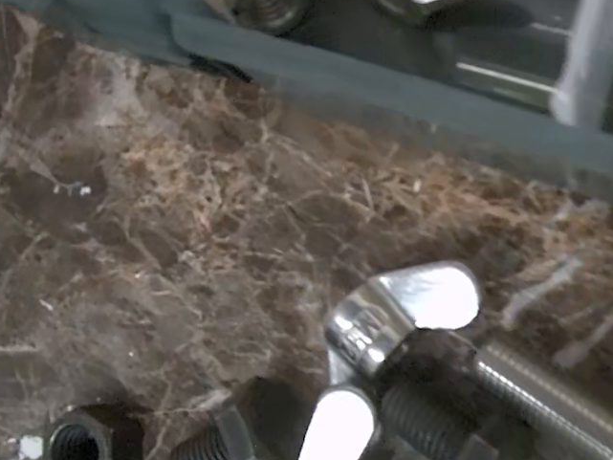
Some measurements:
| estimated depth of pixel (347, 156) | 18.0 centimetres |
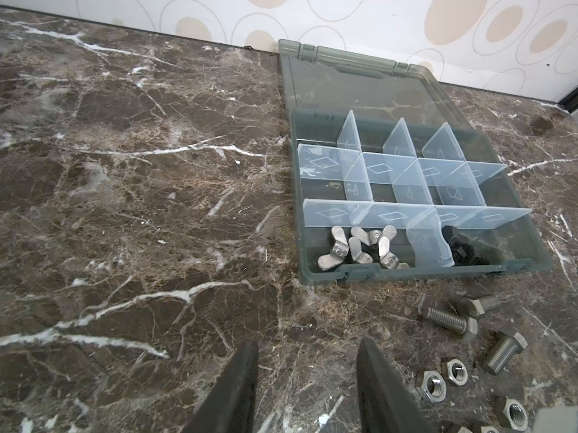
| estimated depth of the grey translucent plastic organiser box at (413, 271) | 22.6 centimetres |
